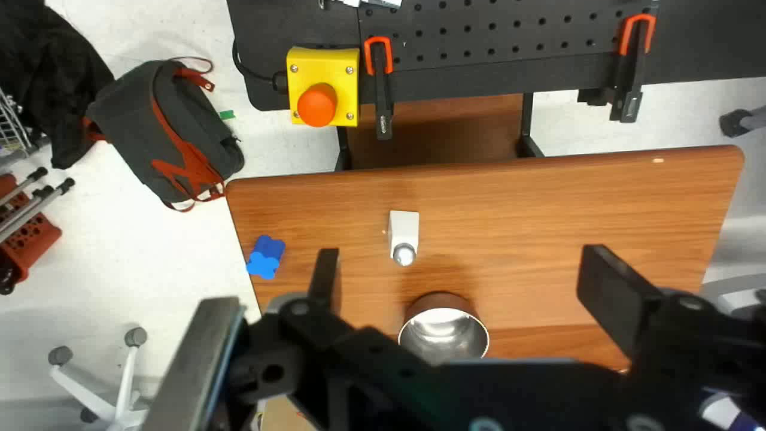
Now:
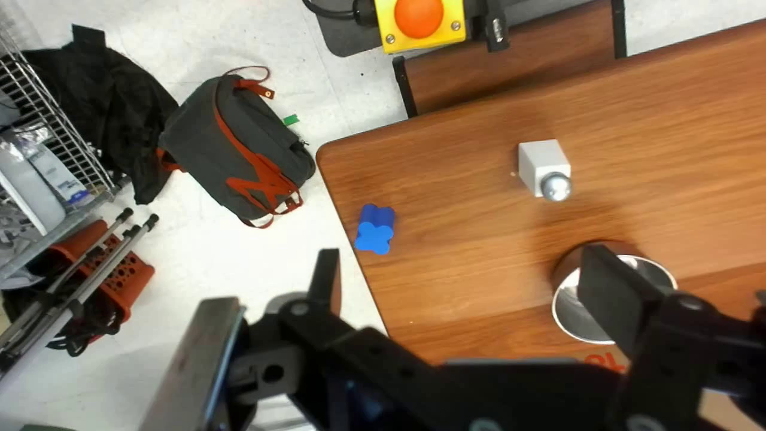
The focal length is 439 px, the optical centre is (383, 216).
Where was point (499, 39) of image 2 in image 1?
[383, 131]
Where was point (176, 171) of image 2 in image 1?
[100, 142]
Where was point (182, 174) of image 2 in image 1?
[107, 145]
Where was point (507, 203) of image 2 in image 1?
[377, 253]
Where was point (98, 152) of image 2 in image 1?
[18, 108]
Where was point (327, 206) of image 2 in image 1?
hidden
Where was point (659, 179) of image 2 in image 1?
[493, 254]
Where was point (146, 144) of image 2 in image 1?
[73, 111]
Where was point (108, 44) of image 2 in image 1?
[47, 3]
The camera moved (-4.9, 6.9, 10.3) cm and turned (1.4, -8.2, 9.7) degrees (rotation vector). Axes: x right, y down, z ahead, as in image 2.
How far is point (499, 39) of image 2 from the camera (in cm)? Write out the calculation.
In image 1: (383, 131)
Lens distortion: small
Corrected for the turn = (383, 131) rotated by (-1.4, 8.2, -9.7) degrees = (432, 137)
Parallax in y = 137 - 39 = 98 px
Pixels from centre = 137 - 216 = -79 px
Depth = (focal length · move down - pixels from centre · move ahead) / parallax = (439 · 6.9 - (-79) · 10.3) / 98 = (3029.1 - (-813.7)) / 98 = 3842.8 / 98 = 39.2 cm
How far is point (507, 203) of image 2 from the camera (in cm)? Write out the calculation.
In image 1: (377, 253)
Lens distortion: small
Corrected for the turn = (377, 253) rotated by (-1.4, 8.2, -9.7) degrees = (447, 259)
Parallax in x = 447 - 507 = -60 px
Pixels from centre = 447 - 383 = 64 px
Depth = (focal length · move right - pixels from centre · move ahead) / parallax = (439 · (-4.9) - 64 · 10.3) / (-60) = (-2151.1 - 659.2) / (-60) = -2810.3 / (-60) = 46.8 cm
